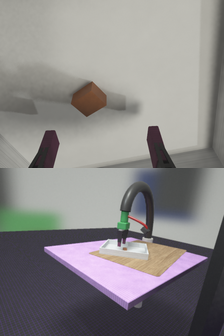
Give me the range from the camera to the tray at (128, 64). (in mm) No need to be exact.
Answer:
It's 145 mm away.
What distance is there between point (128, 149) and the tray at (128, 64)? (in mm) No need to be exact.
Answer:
That's roughly 119 mm.
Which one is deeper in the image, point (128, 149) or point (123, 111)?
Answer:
Point (128, 149) sits farther back.
